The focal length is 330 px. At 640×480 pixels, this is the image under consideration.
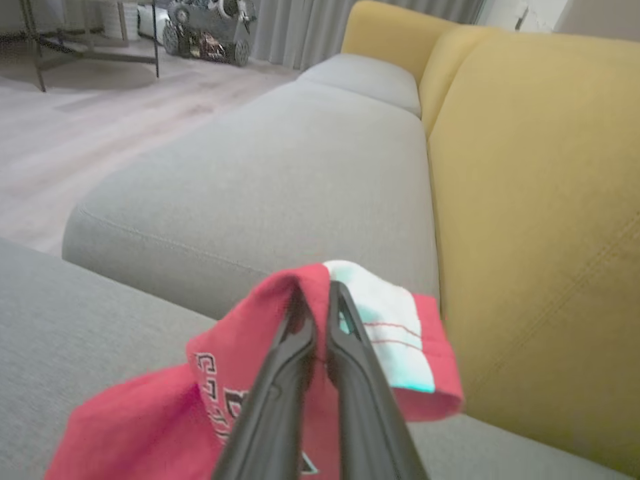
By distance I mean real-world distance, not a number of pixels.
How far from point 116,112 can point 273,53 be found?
84.20 inches

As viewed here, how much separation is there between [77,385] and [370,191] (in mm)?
507

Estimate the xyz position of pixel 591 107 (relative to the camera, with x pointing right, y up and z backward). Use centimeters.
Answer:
(28.1, 13.8, -34.5)

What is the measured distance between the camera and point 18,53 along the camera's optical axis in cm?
200.4

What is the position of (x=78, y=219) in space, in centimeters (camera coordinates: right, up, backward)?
(-33.5, 2.9, -45.2)

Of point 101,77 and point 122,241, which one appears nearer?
point 122,241

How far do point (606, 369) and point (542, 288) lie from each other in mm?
101

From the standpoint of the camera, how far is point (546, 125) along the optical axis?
0.408 meters

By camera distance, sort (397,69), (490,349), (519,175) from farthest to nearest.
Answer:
(397,69) → (519,175) → (490,349)

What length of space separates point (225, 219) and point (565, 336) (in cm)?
41.7

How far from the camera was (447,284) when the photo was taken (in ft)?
1.704

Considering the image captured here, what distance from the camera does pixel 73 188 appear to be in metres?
1.030

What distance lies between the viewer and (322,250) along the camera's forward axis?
0.453 metres

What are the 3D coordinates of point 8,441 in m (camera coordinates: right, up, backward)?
(-0.189, -0.121, -0.180)

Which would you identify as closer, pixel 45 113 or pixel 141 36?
pixel 45 113

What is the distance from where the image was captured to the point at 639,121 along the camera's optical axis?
0.280 metres

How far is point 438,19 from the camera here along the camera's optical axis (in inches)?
87.67

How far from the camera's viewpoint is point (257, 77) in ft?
8.919

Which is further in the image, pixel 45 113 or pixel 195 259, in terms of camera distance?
pixel 45 113

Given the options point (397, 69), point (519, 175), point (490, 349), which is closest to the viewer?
point (490, 349)

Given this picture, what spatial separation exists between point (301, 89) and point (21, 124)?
3.732ft

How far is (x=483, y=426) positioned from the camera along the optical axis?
294mm

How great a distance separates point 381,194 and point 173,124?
1.349 m
